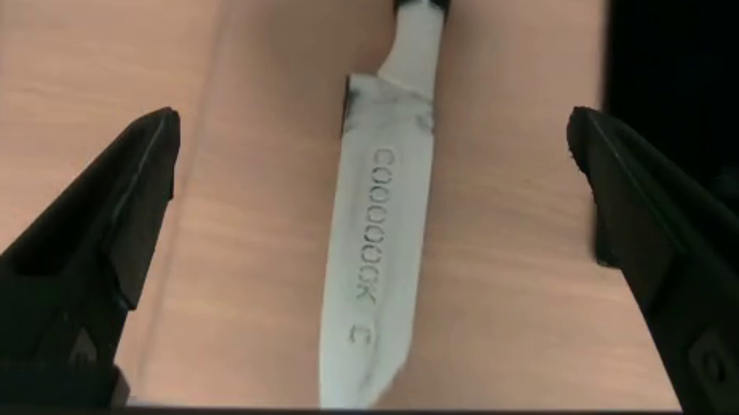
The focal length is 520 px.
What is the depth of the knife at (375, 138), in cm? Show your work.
Actual size ≈ 3.9 cm
Edge pixels: (341, 134), (433, 145)
Size in the image = √((433 − 341)² + (145 − 134)²) = 93 px
Depth = focal length × actual size / size in the image = 520 × 3.9 / 93 = 21.8 cm
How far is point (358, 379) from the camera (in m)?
0.204
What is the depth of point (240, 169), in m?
0.232
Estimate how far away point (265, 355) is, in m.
0.216
